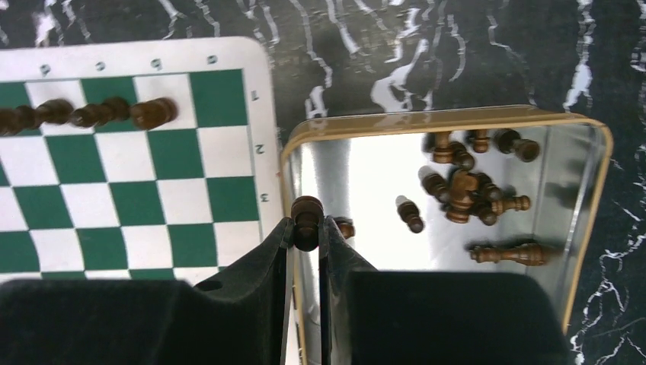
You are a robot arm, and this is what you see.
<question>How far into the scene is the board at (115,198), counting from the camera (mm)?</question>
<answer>Approximately 248 mm.</answer>
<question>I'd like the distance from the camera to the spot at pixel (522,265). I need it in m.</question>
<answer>Approximately 0.262 m.</answer>
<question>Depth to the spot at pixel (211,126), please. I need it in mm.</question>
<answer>Approximately 229 mm.</answer>
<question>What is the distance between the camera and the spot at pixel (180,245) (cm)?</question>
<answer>Approximately 26.2 cm.</answer>
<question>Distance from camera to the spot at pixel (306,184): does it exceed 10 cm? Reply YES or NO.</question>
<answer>YES.</answer>
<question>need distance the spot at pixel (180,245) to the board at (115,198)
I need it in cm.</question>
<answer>Approximately 6.0 cm.</answer>
